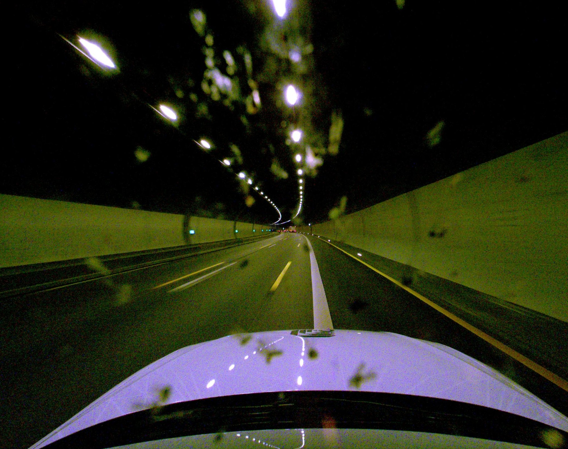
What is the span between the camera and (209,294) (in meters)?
6.65

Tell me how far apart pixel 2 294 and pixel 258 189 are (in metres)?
33.6

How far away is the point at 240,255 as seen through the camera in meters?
17.2

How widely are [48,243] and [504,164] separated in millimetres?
18227

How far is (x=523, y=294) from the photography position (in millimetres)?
4691

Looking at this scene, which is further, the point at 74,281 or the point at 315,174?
the point at 315,174

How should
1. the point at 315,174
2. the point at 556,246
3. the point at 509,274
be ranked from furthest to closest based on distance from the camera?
the point at 315,174 > the point at 509,274 > the point at 556,246

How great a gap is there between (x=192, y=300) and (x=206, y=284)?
1757 millimetres

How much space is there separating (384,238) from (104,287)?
12631mm

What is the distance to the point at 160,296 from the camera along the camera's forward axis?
6514mm

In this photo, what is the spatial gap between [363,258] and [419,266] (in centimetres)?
424

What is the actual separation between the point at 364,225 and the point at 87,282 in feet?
54.0

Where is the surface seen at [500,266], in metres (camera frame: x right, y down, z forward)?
(4.78, 0.91, 5.46)

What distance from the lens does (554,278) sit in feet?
13.5

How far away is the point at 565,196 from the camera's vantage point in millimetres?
3996

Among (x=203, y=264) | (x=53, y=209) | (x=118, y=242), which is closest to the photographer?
(x=203, y=264)

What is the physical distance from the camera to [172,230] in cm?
2585

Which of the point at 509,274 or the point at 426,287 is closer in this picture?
the point at 509,274

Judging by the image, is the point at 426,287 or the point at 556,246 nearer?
the point at 556,246

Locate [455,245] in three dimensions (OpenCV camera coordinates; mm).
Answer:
(5014, 603, 7351)

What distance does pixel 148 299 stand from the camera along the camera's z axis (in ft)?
20.9

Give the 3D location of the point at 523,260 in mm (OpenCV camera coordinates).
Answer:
(4726, 706, 4827)

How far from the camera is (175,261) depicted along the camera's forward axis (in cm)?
1411
